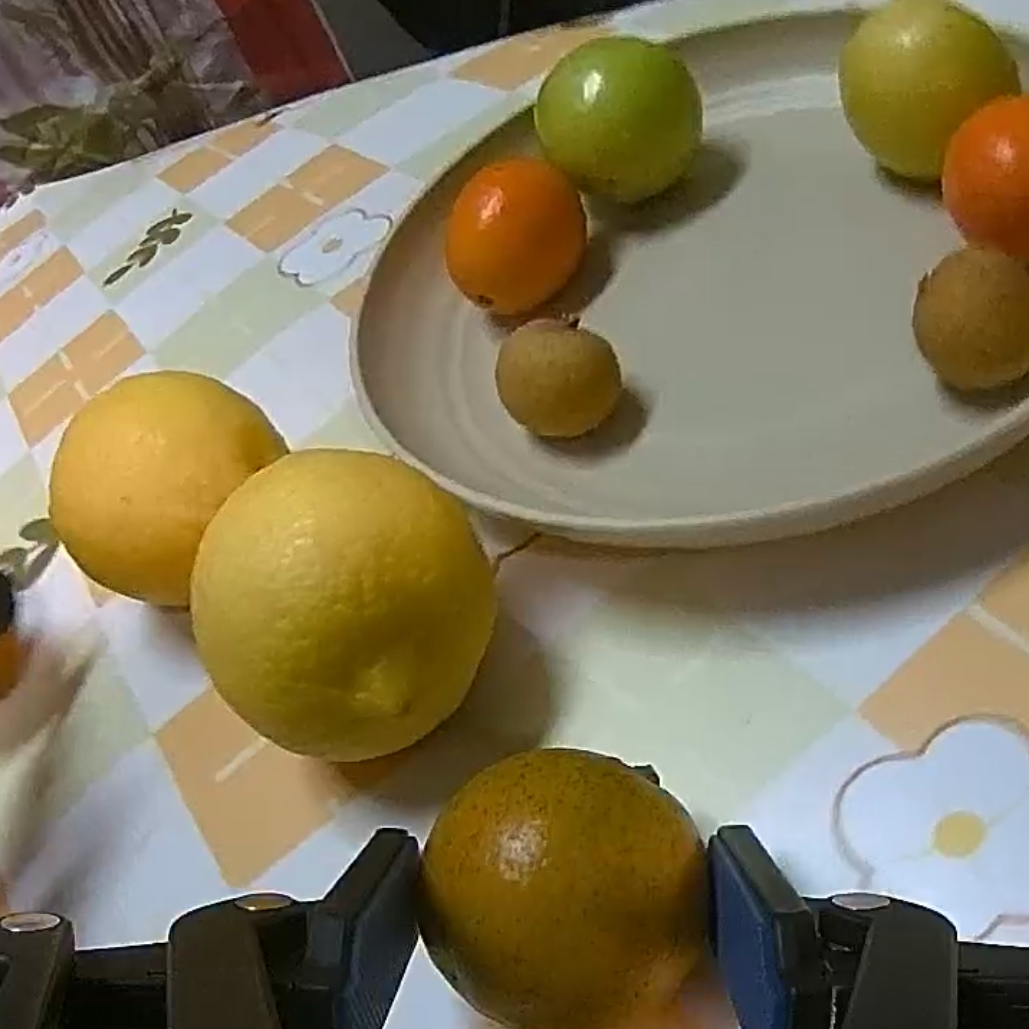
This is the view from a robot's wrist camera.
Do you know how wide the yellow fruit at <344, 582> is? Measure in cm. Round it.

6 cm

Compute the norm of the vector from the yellow fruit at <344, 582> to the beige plate at <752, 298>. Measure in cm. Round it.

13 cm

